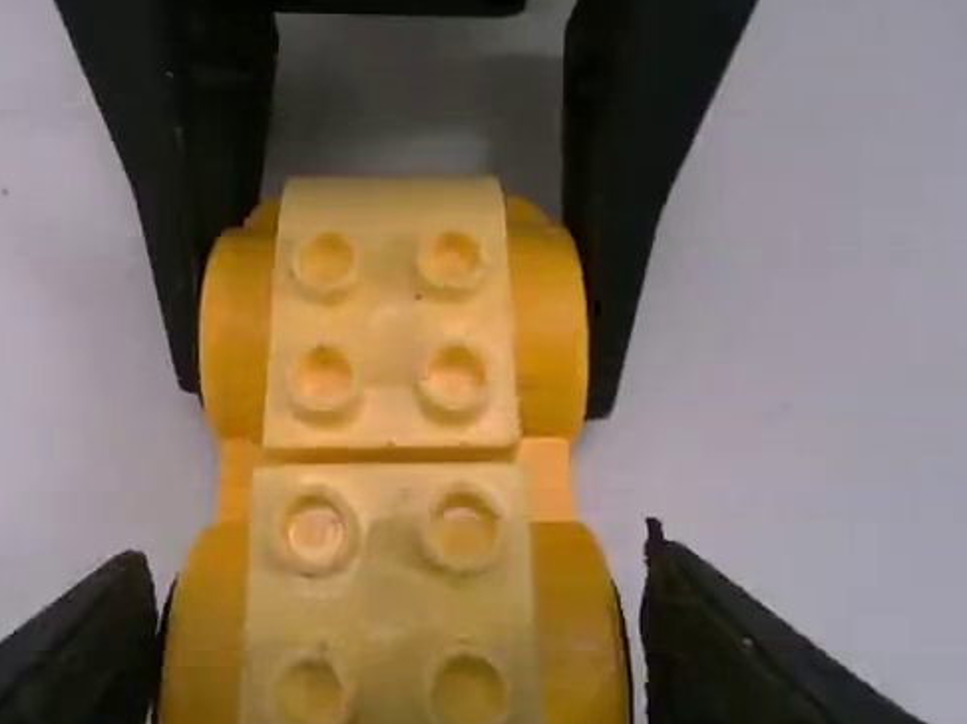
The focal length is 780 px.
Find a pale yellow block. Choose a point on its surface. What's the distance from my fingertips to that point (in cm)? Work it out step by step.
Where the fingertips would meet: at (401, 589), depth ≈ 9.5 cm
Pale yellow block: at (390, 649), depth ≈ 8.4 cm
Forward = object depth − fingertip depth = 8.4 − 9.5 = -1.1 cm
Right of the fingertips ≈ -0.1 cm
Down from the fingertips ≈ 0.2 cm
Total distance = √(forward² + right² + down²) = √((-1.1)² + (-0.1)² + 0.2²) = 1.1 cm
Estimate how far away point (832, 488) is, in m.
0.131
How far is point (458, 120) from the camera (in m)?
0.164
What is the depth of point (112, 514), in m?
0.132
